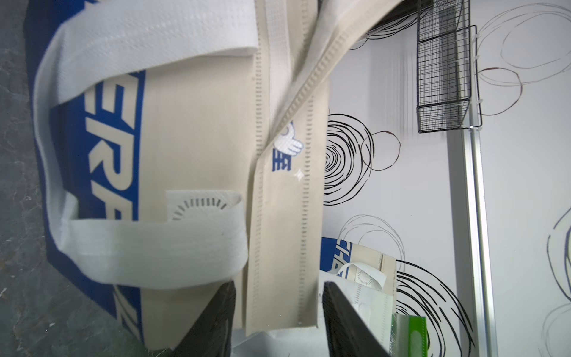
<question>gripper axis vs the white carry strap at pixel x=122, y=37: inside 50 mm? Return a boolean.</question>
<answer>false</answer>
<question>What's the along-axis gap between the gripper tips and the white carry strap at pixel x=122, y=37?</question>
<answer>0.033 m forward.</answer>
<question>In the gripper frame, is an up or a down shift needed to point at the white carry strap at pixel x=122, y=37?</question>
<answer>Up.</answer>
